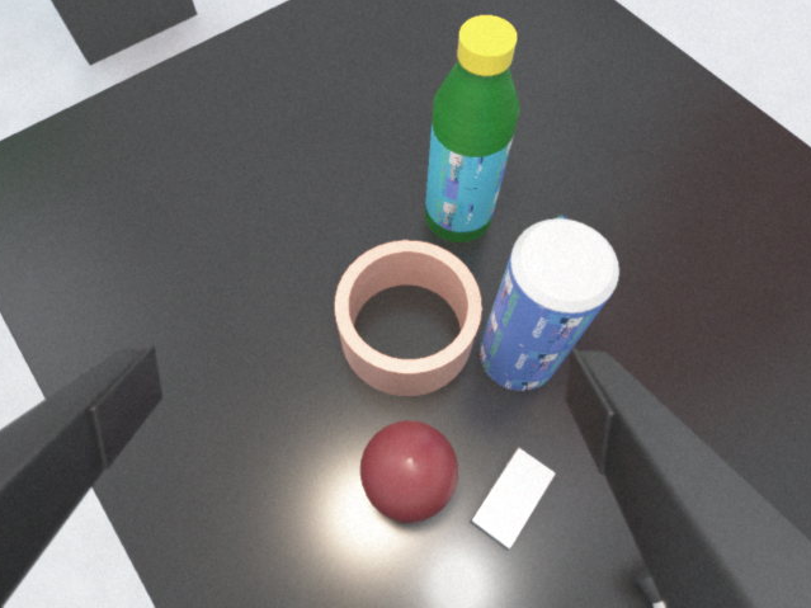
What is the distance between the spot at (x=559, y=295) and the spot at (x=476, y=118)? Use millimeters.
About 120 millimetres.
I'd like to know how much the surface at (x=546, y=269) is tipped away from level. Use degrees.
About 0 degrees.
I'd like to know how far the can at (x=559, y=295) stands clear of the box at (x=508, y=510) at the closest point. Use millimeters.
About 39 millimetres.
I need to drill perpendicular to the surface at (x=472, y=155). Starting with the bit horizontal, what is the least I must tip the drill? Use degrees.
About 0 degrees.
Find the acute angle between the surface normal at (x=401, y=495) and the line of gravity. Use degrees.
About 39 degrees.
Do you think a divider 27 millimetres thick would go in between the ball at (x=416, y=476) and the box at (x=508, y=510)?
No.
